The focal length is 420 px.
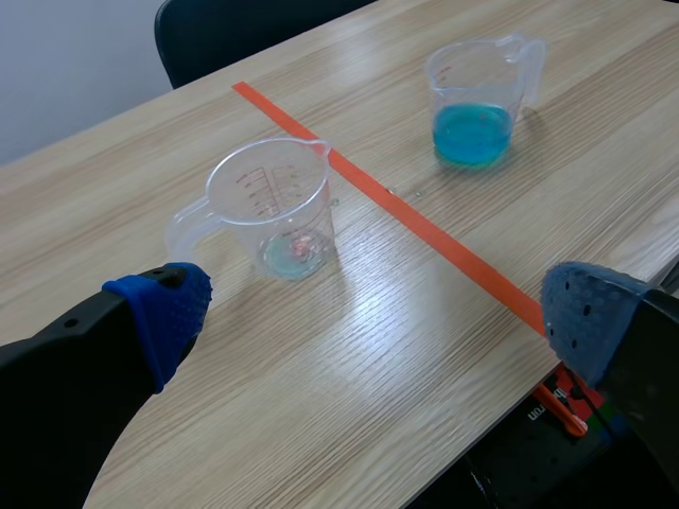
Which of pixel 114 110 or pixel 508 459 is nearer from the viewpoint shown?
pixel 508 459

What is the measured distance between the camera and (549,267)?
12.87 inches

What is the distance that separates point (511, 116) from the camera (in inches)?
14.65

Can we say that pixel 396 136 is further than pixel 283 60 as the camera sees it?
No

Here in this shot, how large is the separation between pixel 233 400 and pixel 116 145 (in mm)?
402

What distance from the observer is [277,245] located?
302 mm

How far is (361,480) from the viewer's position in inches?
9.94

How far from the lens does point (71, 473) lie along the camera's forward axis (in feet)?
0.239

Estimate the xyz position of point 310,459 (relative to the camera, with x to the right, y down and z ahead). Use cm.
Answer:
(-2.1, 12.6, 26.4)

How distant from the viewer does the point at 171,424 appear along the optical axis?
0.955ft

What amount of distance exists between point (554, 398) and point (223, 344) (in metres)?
0.358

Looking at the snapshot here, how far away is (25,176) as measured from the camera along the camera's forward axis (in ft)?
1.686

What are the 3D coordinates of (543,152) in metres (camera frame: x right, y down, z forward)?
(0.200, -0.110, 0.411)

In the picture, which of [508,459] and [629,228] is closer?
[629,228]

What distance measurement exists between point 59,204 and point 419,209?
1.324 ft

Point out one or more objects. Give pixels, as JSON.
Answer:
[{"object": "clear cup", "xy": [278, 207]}]

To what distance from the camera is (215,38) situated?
67.1cm

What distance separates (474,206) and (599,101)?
0.216 meters
